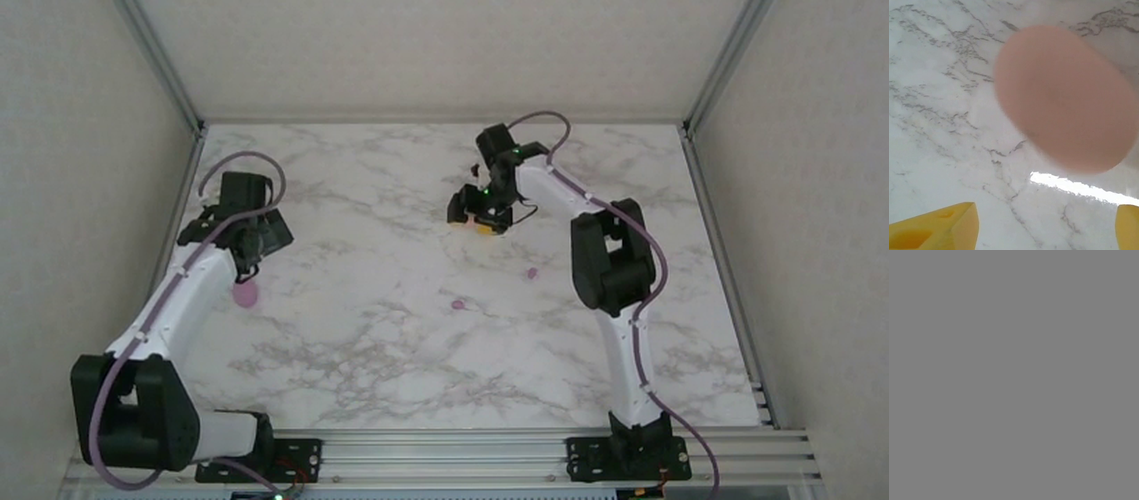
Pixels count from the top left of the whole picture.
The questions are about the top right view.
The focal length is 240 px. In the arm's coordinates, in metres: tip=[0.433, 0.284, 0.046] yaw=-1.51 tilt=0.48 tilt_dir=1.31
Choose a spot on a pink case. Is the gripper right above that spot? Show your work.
Pink case: at (1067, 98)
Where the gripper would land: (1076, 174)
Error right in the image ≈ -0.005 m
Error up in the image ≈ 0.038 m
Image right, in the arm's axes = (cos(yaw), sin(yaw)) = (cos(-1.51), sin(-1.51)) = (0.061, -0.998)
Image up, in the arm's axes = (-sin(yaw), cos(yaw)) = (0.998, 0.061)
Move = error right · image right + error up · image up = -0.005 · (0.061, -0.998) + 0.038 · (0.998, 0.061) = (0.038, 0.007) m
Goal = tip + move = (0.433, 0.284) + (0.038, 0.007) = (0.471, 0.291) m
Distance to move = √(0.038² + 0.007²) = 0.039 m
Lined up (within 0.02 m)? 0.039 ≥ 0.02, so no
